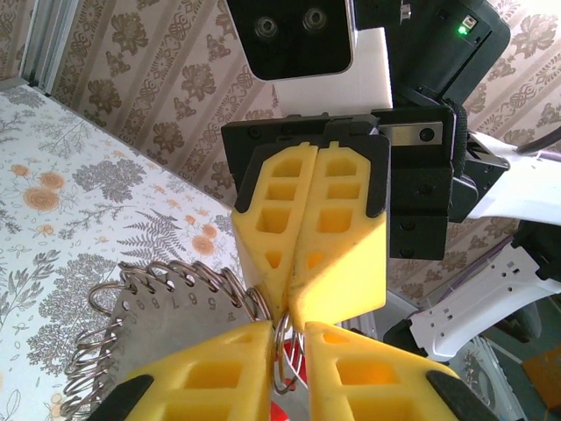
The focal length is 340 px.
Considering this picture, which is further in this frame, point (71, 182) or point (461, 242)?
point (461, 242)

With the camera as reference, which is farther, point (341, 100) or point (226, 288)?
point (341, 100)

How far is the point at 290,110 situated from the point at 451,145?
0.075m

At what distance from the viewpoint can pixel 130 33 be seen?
601mm

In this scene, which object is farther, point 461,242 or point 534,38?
point 461,242

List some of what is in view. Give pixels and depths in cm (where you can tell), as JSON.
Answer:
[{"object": "keyring", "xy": [92, 355]}, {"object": "tiny green light", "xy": [462, 29], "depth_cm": 18.2}]

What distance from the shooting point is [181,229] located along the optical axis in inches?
22.67

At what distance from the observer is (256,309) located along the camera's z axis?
0.101m

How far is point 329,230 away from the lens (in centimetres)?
10.9

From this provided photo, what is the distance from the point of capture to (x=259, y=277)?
10.0cm

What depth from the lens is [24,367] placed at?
32.2 cm

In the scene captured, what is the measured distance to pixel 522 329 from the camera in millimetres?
1292

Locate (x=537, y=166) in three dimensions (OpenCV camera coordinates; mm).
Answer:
(214, -38, 284)

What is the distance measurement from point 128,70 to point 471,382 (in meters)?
0.984

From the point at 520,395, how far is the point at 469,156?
10.714 feet

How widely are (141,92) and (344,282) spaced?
68.0 cm

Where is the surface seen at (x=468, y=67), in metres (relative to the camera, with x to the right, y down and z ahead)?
(0.110, -0.085, 0.200)

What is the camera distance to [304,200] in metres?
0.113
